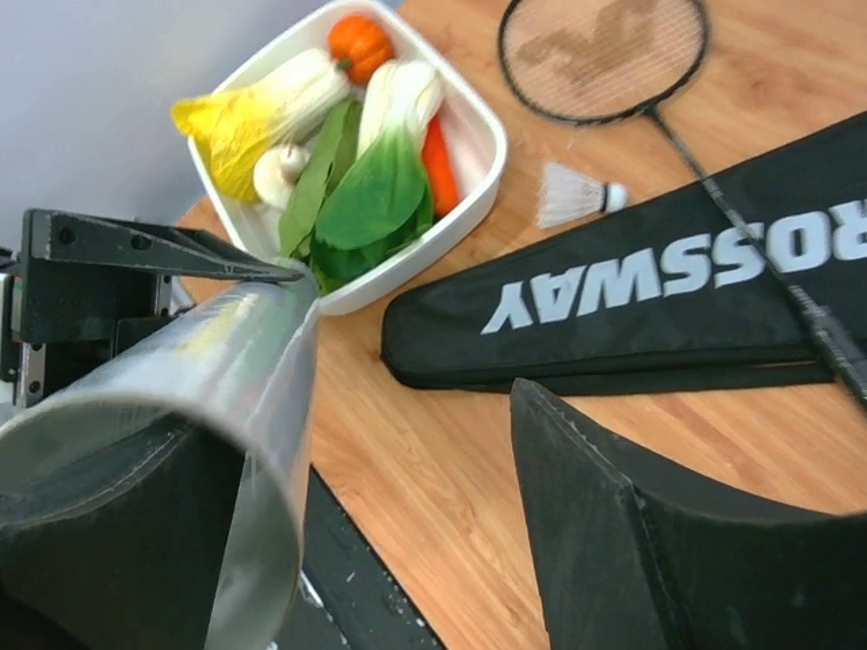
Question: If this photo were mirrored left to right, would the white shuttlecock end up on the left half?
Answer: yes

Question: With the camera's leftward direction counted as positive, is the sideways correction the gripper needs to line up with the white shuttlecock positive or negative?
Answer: negative

